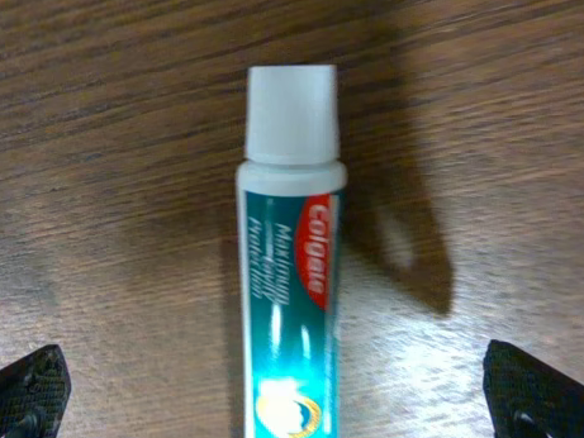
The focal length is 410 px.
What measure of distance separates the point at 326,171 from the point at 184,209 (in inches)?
1.59

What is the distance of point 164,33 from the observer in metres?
0.09

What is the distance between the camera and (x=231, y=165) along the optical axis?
9.8cm

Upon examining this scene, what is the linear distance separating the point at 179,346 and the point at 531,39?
114 millimetres

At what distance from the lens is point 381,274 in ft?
0.35

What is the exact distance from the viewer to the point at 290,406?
0.10 metres

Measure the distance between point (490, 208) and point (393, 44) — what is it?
4.6 cm

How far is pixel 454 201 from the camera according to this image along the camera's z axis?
103 millimetres

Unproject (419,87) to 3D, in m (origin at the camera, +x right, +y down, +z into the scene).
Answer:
(0.029, -0.030, 0.095)

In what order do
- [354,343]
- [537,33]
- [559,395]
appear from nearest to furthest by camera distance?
[559,395] → [537,33] → [354,343]

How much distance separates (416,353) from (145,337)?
75 mm

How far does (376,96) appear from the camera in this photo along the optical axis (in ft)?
0.31

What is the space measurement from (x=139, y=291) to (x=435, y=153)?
8.2 centimetres

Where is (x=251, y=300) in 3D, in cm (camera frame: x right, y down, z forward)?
(-0.9, 1.7, 8.7)

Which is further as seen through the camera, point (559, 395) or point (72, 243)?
point (72, 243)

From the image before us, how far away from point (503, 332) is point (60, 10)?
0.445 ft

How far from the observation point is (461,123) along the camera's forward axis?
0.321 ft

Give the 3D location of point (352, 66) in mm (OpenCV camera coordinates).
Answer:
(13, -34, 93)

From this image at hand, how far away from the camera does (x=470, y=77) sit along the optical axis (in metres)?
0.10

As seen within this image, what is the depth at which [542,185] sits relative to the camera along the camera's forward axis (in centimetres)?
10.3

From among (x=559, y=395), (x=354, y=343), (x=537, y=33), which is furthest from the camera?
(x=354, y=343)

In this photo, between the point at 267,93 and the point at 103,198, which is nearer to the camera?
the point at 267,93

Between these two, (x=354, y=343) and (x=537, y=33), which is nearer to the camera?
(x=537, y=33)
